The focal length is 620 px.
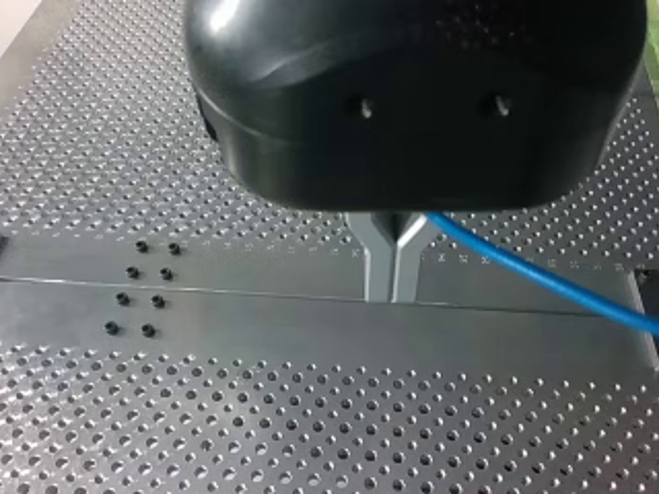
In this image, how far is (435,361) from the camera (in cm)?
50.2

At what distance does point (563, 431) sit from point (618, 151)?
1.134ft

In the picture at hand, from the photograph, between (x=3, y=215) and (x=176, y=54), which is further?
(x=176, y=54)

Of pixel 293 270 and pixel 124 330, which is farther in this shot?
pixel 293 270

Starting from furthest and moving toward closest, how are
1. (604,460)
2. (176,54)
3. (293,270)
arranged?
1. (176,54)
2. (293,270)
3. (604,460)

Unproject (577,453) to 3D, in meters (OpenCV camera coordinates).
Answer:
(0.181, 0.151, 0.450)

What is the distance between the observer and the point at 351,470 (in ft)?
1.453

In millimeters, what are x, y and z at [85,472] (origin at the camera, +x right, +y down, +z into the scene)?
(-173, 160, 444)

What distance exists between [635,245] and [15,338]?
1.812 feet

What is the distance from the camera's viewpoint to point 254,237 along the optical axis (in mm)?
591

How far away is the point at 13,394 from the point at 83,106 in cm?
36.4

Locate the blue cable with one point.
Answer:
[567, 295]

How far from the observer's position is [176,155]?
668mm

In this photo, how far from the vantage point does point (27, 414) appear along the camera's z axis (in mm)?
474

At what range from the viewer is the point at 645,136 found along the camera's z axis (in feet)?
2.248

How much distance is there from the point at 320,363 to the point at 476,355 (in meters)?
0.127

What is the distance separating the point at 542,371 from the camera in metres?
0.495

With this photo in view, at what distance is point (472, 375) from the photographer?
492 millimetres
